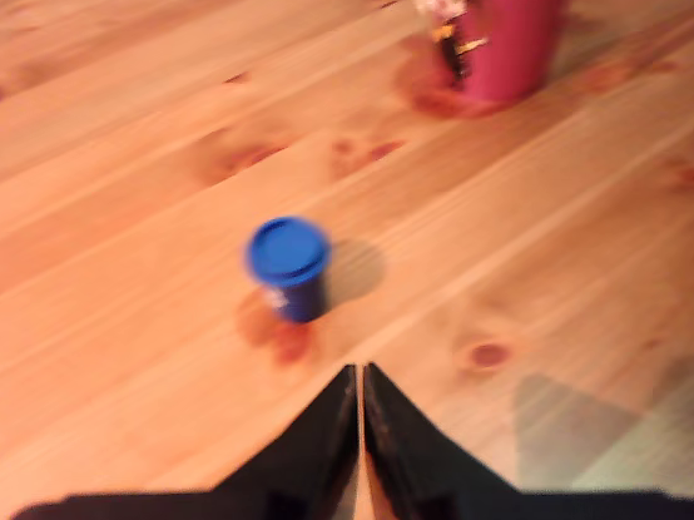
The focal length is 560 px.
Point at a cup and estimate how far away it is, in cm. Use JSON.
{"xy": [497, 19], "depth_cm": 30.8}
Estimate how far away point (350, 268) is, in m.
0.28
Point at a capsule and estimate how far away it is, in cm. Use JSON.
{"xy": [288, 265], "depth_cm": 23.3}
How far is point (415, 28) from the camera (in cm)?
42.4
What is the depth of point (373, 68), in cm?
39.4
